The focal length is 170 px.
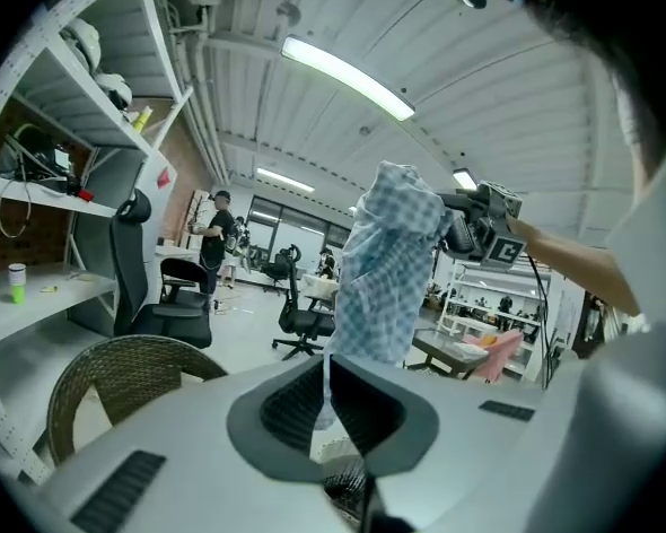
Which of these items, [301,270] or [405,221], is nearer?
[405,221]

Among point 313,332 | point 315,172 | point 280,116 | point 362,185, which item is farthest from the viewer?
point 362,185

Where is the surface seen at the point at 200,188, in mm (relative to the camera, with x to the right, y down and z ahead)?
(-2902, -1774, 2979)

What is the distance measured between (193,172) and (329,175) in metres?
2.657

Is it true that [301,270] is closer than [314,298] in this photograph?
No

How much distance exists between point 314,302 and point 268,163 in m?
3.203

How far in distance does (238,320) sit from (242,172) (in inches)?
149.03

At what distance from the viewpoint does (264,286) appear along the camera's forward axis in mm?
4558

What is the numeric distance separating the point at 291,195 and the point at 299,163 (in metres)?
1.661

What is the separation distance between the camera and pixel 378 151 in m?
2.332

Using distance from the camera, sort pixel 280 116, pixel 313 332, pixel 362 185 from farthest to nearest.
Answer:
1. pixel 362 185
2. pixel 280 116
3. pixel 313 332

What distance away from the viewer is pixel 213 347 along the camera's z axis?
4.320 feet

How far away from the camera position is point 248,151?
2.604 m

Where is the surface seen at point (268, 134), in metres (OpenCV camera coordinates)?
(-1.058, -2.226, 2.346)

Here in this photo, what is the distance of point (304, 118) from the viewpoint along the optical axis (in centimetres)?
190.9

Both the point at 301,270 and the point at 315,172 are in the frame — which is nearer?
the point at 315,172

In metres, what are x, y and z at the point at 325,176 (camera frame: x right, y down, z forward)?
(-0.135, -1.823, 3.231)

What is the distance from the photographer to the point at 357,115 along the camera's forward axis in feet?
5.692

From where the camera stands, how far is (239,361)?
1.266m

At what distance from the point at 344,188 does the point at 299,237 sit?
197.1 cm

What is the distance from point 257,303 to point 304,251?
7.193ft

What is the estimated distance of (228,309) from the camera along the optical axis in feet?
7.550

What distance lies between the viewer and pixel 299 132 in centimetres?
223.4
